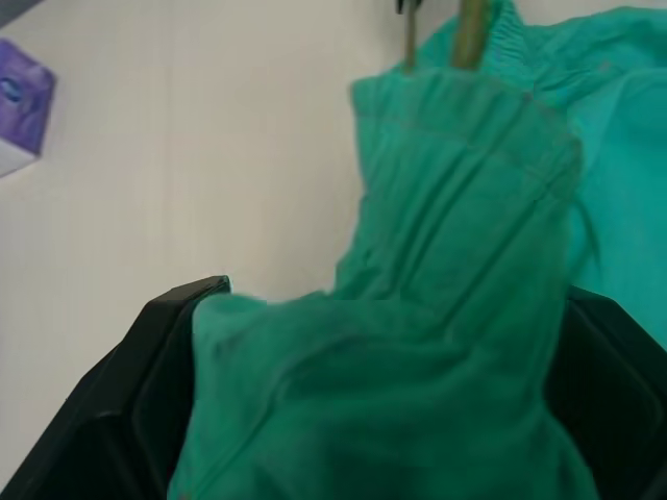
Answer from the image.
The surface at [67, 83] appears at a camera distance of 17.6 in.
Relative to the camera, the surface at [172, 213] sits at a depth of 12.3 in.
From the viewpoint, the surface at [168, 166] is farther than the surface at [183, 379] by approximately 10.3 in.
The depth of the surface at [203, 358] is 3.0 in.
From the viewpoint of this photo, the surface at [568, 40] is 8.2 in away.
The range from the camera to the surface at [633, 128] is 6.6 in.
